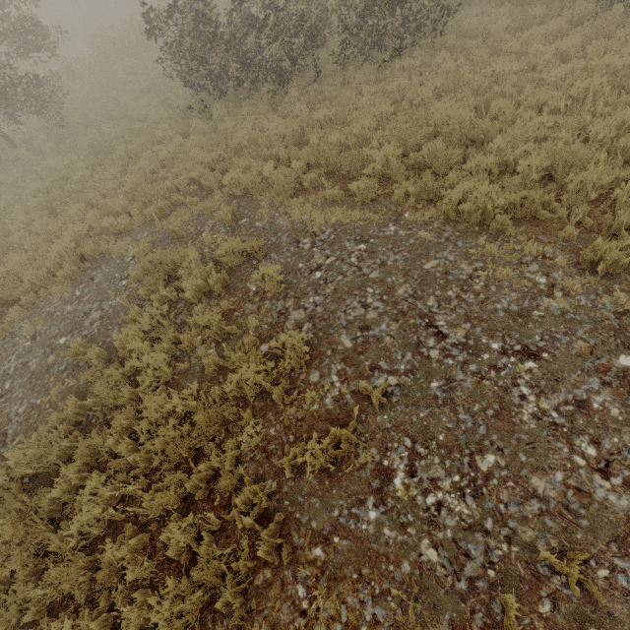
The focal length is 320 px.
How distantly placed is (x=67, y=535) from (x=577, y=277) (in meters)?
8.17

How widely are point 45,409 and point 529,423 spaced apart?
7982 mm

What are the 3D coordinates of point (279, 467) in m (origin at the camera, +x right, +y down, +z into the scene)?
(-0.48, 2.05, 4.24)

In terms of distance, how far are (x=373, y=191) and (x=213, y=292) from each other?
4.11 m

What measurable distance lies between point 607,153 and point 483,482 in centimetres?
644

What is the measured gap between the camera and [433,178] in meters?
6.81

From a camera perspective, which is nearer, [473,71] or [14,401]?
[14,401]

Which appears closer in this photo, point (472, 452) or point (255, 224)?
point (472, 452)

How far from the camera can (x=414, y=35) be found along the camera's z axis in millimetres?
10727

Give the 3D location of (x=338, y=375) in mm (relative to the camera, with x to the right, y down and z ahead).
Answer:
(353, 924, 4809)

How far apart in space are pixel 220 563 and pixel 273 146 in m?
9.97

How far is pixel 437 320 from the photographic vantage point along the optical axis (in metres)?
4.92

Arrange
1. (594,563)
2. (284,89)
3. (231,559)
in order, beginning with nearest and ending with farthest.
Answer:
(594,563) < (231,559) < (284,89)

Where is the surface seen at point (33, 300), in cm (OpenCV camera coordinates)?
(-730, -37, 819)

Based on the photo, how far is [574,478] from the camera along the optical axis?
11.1ft

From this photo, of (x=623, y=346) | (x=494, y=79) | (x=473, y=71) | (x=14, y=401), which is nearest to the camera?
(x=623, y=346)

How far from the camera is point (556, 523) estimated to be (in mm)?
3217

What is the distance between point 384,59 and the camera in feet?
34.1

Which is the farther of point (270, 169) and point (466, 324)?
point (270, 169)

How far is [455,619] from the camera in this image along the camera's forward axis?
301cm

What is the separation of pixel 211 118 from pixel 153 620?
591 inches

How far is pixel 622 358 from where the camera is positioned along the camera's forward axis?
155 inches

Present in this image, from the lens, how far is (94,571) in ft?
13.4
